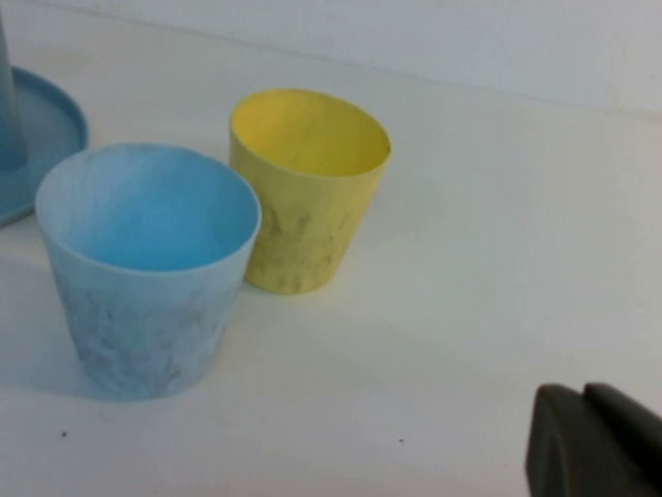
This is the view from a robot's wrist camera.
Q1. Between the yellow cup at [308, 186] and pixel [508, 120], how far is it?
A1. 341 mm

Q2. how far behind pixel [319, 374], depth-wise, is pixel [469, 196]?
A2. 149 mm

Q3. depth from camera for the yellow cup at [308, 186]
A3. 267 mm

